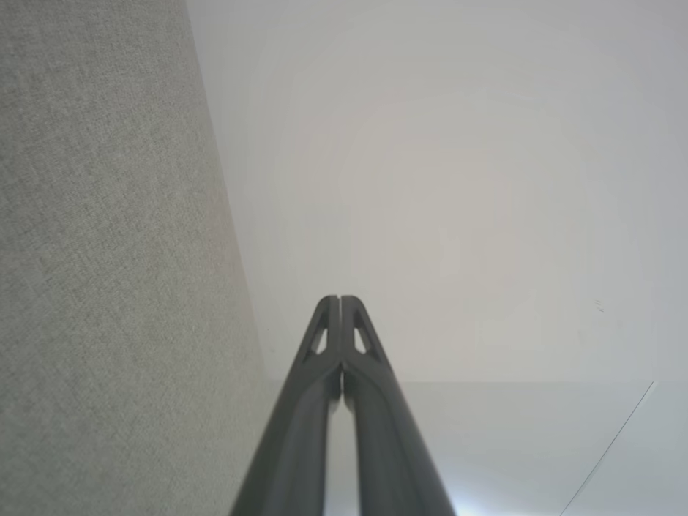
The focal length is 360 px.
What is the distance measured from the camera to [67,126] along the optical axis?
15.9 cm

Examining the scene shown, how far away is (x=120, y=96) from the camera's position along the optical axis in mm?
197

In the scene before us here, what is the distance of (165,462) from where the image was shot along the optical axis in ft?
0.793

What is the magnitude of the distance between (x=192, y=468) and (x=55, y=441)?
0.152 m

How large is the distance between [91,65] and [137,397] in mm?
183

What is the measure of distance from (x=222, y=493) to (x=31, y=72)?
36.9 cm

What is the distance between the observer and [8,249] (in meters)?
0.131

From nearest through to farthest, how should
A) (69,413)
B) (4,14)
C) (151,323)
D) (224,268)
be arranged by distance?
1. (4,14)
2. (69,413)
3. (151,323)
4. (224,268)

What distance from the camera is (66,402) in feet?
0.523

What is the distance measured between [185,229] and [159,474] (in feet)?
0.551

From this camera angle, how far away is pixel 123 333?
0.196m

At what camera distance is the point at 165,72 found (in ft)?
0.819

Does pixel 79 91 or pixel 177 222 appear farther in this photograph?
pixel 177 222

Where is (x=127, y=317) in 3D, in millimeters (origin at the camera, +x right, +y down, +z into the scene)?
(-122, 33, 200)

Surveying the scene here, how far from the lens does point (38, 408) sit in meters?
0.145

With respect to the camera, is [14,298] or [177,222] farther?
[177,222]

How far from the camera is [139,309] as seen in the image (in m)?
0.211

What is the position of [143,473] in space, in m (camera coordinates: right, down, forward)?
(-0.122, 0.132, 0.217)

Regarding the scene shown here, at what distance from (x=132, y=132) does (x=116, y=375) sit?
0.139m

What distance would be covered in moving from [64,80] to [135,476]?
0.712 ft

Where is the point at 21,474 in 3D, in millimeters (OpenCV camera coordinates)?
(-129, 87, 138)

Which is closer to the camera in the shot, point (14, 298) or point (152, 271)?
point (14, 298)

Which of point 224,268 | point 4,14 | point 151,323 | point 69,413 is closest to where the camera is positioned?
point 4,14
